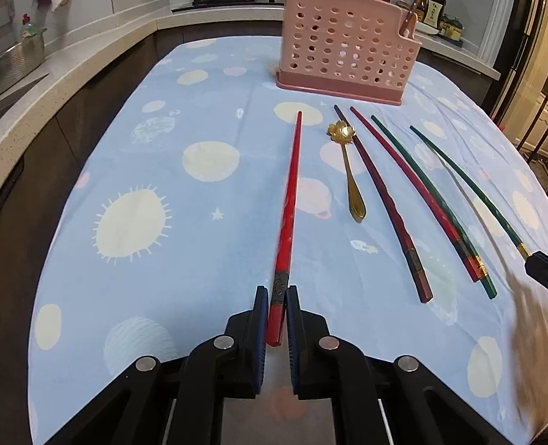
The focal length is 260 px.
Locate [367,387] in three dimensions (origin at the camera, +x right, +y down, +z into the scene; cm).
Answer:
(2.3, 4.2, 5.2)

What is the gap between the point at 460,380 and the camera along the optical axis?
0.363ft

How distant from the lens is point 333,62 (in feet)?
0.881

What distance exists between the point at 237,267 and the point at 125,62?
58.7 centimetres

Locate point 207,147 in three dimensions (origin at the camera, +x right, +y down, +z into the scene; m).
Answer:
(-0.060, -0.068, 0.220)

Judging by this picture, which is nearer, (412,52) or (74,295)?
(74,295)

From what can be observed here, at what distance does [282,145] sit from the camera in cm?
22.7

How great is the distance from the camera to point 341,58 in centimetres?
26.1

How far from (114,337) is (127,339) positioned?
0.010 m

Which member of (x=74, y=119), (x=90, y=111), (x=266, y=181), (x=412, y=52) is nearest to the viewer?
(x=266, y=181)

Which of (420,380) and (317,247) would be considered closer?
(420,380)

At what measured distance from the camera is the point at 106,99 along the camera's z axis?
403 millimetres

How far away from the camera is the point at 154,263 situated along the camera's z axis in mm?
153

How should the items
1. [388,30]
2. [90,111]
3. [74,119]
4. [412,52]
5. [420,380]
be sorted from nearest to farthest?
[420,380], [388,30], [412,52], [74,119], [90,111]

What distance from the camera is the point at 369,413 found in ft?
0.142

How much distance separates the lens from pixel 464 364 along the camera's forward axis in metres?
0.117

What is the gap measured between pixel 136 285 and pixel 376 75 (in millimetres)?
349

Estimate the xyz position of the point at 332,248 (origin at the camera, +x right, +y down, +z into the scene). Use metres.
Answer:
(0.039, 0.018, 0.168)

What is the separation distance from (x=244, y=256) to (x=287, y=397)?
3.53 inches

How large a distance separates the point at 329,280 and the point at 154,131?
221mm

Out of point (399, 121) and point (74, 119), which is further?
point (74, 119)

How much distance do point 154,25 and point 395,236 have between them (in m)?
0.811

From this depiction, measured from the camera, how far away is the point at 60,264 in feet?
0.473
